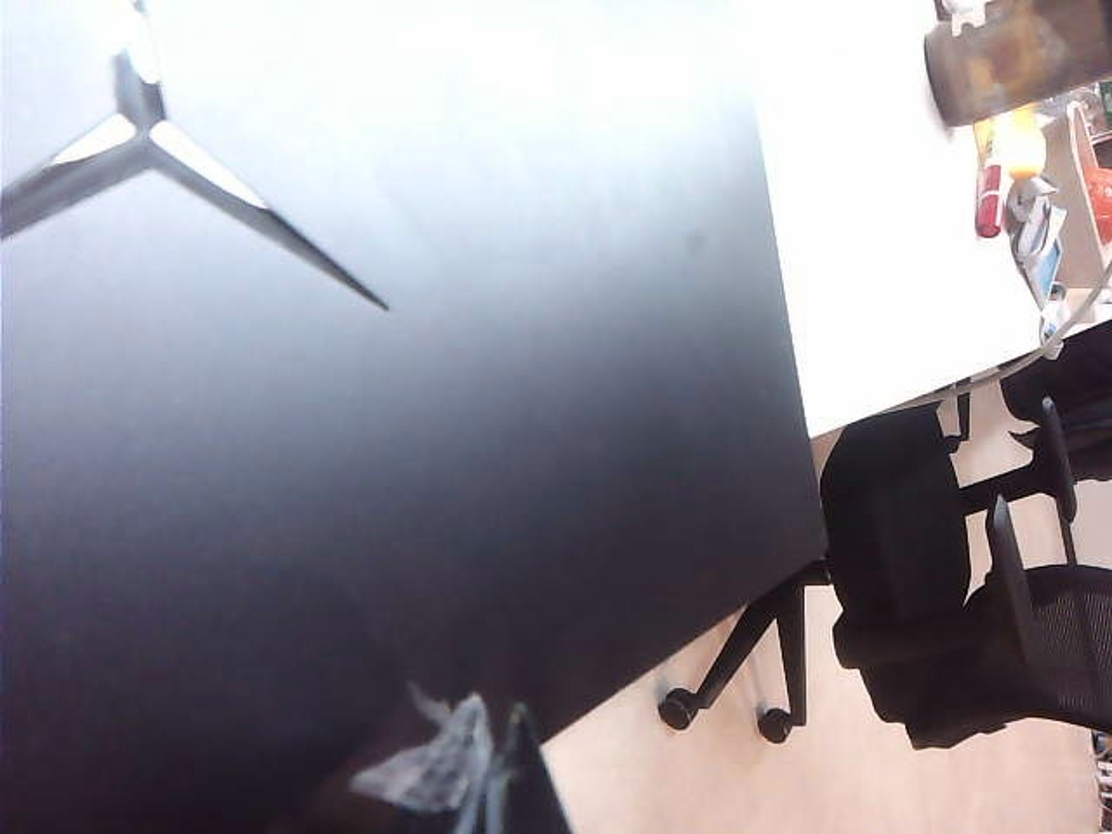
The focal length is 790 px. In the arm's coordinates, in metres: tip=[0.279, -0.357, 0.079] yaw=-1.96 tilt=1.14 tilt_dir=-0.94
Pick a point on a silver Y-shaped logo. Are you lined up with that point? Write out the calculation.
Silver Y-shaped logo: at (150, 150)
Where the gripper would land, going straight down: (372, 732)
Error right in the picture ~ -0.047 m
Error up in the picture ~ 0.067 m
Picture right, in the arm's axes = (cos(yaw), sin(yaw)) = (cos(-1.96), sin(-1.96)) = (-0.379, -0.925)
Picture up, in the arm's axes = (-sin(yaw), cos(yaw)) = (0.925, -0.379)
Move = error right * picture right + error up * picture up = -0.047 * (-0.379, -0.925) + 0.067 * (0.925, -0.379) = (0.080, 0.018) m
New position = tip + move = (0.279, -0.357) + (0.080, 0.018) = (0.359, -0.339) m
Distance to move = sqrt(0.080**2 + 0.018**2) = 0.082 m
Lined up (within 0.02 m)? 0.082 >= 0.02, so no
